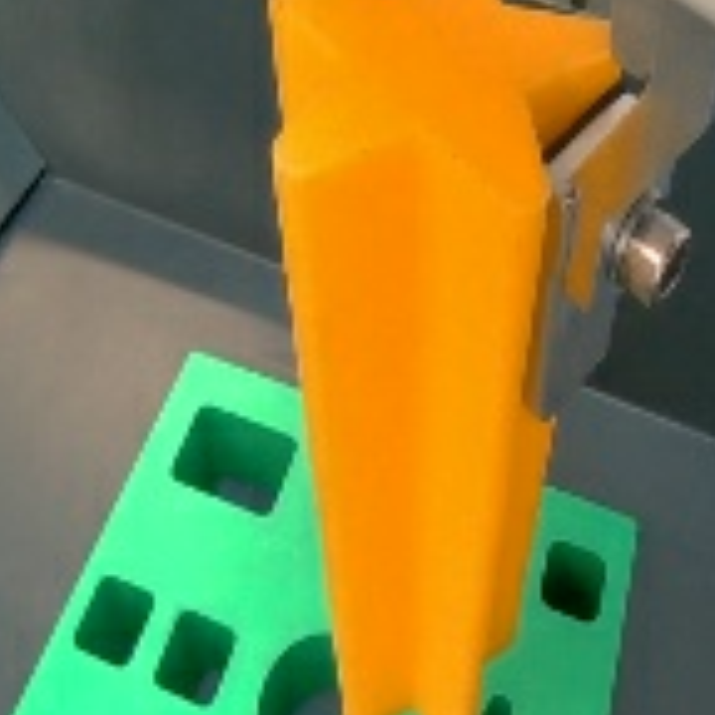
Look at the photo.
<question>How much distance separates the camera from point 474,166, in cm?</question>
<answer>Roughly 11.1 cm</answer>
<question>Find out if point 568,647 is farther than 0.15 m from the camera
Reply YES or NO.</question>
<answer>YES</answer>
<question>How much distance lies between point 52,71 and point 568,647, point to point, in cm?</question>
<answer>Roughly 40.0 cm</answer>
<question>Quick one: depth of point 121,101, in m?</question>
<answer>Roughly 0.493 m</answer>
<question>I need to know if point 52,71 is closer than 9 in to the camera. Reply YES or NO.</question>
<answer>NO</answer>
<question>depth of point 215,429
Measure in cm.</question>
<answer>Roughly 39.8 cm</answer>
